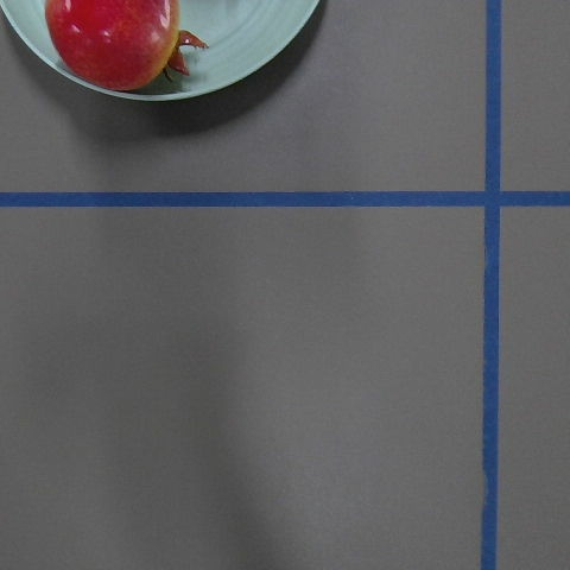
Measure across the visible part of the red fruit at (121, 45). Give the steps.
True size: about 9.7 cm
Opposite edges: (55, 45), (206, 45)
Size in the image = 206 - 55 = 151 px
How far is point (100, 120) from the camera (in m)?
0.38
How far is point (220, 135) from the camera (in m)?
0.38
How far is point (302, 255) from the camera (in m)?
0.37
